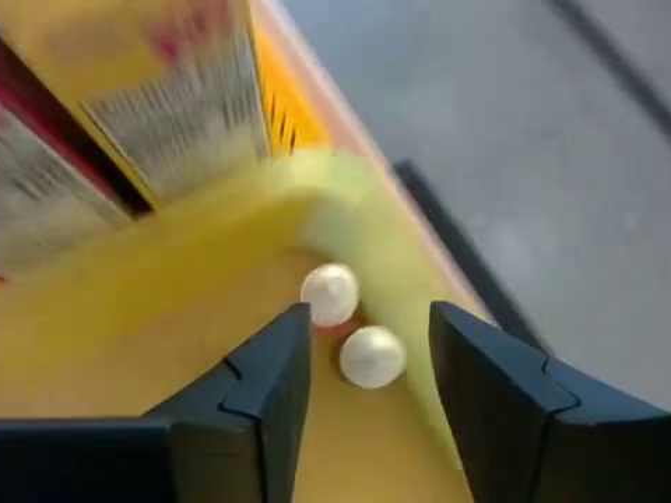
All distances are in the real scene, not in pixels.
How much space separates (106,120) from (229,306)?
0.097 m

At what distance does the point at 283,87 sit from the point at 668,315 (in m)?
1.260

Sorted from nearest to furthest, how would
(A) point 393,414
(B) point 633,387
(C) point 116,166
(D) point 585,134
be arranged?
(C) point 116,166 < (A) point 393,414 < (B) point 633,387 < (D) point 585,134

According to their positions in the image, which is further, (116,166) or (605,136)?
(605,136)

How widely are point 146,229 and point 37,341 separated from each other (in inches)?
1.93

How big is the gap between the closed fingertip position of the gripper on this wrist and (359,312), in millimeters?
62

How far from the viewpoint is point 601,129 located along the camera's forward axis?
4.013 ft

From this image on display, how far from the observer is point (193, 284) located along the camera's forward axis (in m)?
0.153

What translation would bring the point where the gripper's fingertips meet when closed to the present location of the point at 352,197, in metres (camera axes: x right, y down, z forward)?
(-0.006, -0.033, 0.024)

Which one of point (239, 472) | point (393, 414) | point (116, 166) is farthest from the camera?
point (393, 414)

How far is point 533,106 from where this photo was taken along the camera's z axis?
4.035 ft

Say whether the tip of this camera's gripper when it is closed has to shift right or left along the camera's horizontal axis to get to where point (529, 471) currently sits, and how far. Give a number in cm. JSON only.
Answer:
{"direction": "right", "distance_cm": 1.7}

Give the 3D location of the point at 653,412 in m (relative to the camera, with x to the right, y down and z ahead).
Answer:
(0.042, 0.021, 0.059)

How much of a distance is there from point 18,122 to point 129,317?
3.31 inches

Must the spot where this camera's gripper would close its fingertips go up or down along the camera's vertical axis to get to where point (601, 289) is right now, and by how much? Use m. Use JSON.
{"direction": "down", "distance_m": 0.075}

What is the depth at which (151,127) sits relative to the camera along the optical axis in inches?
3.89

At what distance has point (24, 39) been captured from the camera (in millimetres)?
69

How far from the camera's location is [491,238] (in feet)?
3.651

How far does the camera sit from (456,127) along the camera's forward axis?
1.197m

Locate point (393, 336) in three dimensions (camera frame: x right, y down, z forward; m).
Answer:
(0.019, 0.028, 0.151)

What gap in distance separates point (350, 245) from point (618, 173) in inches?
50.88

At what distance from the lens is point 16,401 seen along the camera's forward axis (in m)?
0.164

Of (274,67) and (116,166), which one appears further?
(274,67)

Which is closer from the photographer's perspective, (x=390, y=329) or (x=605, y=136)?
(x=390, y=329)

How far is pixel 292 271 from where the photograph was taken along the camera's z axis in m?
0.176

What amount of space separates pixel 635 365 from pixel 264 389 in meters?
1.230

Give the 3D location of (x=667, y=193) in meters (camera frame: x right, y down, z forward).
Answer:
(0.872, -0.152, 1.176)
